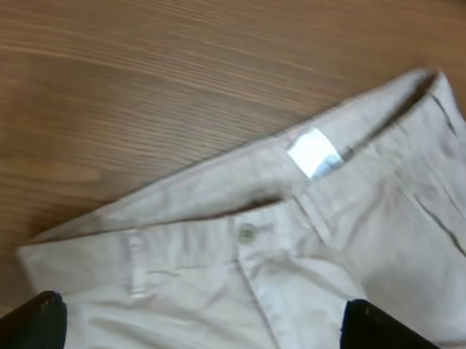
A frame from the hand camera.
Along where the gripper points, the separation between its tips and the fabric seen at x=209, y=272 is 19.8 cm.
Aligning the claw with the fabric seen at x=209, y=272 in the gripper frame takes 0.3 cm to the right and 15.3 cm down.
